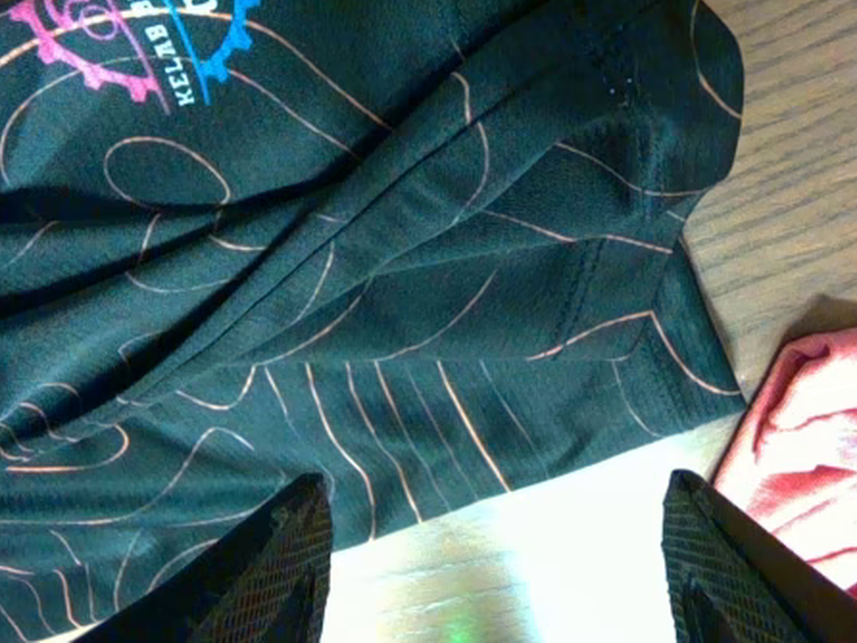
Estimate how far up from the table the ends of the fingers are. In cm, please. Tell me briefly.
The tool tip's height over the table is 7.1 cm.
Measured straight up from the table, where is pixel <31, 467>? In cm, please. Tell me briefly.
Measured up from the table, pixel <31, 467> is at 0.0 cm.
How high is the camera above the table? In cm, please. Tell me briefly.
The camera is 13.1 cm above the table.
